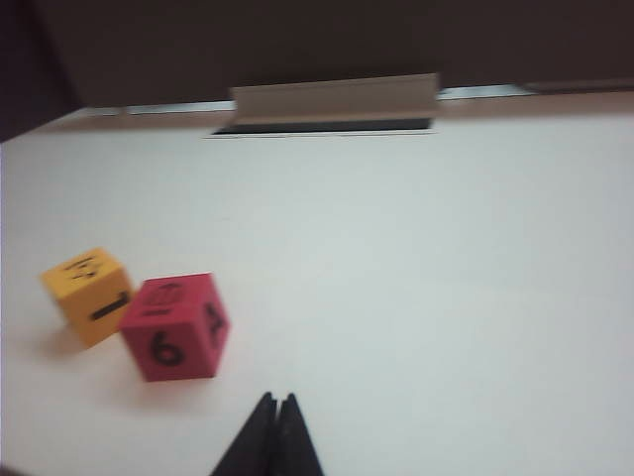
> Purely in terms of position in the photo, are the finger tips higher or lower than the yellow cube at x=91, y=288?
lower
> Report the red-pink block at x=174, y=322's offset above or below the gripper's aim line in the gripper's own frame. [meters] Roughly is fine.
down by 0.11
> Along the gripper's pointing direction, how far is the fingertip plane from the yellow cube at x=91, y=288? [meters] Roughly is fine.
0.20
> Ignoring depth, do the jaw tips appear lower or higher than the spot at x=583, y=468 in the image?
higher
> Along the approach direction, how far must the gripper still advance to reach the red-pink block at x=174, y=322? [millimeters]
145
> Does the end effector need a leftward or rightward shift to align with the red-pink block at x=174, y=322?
left
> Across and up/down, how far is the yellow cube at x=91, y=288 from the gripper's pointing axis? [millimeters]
left by 166; down by 126
